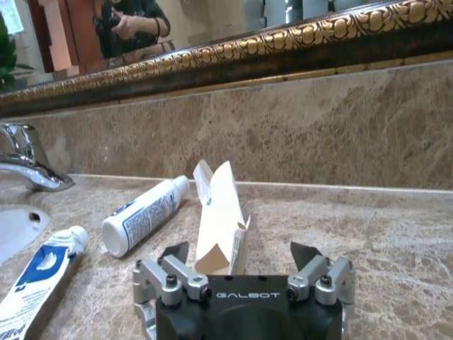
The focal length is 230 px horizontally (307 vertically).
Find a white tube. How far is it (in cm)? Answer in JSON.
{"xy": [145, 212], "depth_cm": 28.9}
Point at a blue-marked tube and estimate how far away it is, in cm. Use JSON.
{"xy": [39, 276], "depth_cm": 22.3}
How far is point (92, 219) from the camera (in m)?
0.37
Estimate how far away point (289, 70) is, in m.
0.34
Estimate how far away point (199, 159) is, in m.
0.44
